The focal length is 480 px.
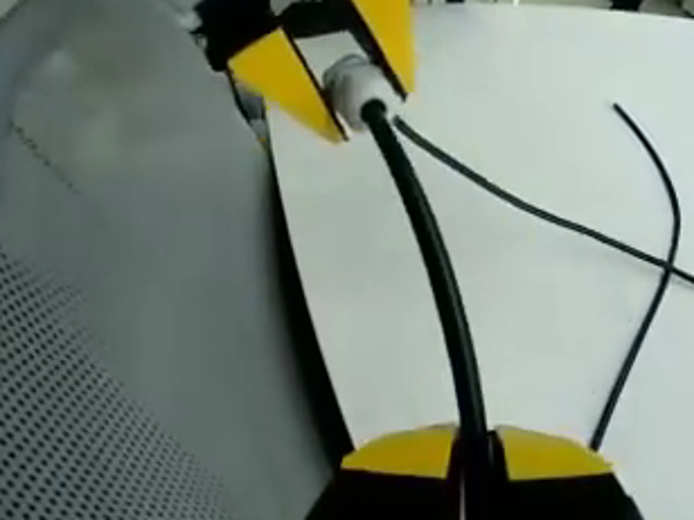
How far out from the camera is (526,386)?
11.33 inches

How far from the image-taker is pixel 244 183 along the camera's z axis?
36.1cm

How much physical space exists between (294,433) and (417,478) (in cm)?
19.9

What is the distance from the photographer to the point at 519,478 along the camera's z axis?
0.284ft

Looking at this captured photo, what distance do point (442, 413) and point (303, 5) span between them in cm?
50.0

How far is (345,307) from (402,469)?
0.779ft

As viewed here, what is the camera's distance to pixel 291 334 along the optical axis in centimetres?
32.5

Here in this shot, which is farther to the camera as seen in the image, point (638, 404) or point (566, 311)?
point (566, 311)

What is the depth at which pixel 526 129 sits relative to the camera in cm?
44.5

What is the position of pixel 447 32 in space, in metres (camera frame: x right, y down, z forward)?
(0.119, -0.298, 0.565)

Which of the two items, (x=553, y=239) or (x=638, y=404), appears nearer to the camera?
(x=638, y=404)

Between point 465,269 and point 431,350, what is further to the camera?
point 465,269

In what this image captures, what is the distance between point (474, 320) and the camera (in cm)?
31.8

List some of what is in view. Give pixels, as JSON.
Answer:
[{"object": "thin black cable", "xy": [447, 307]}]

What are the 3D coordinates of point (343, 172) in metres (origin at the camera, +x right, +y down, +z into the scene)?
(-0.004, -0.074, 0.405)

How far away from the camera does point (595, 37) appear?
0.593 meters

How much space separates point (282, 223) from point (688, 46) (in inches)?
30.27

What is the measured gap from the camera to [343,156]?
417mm
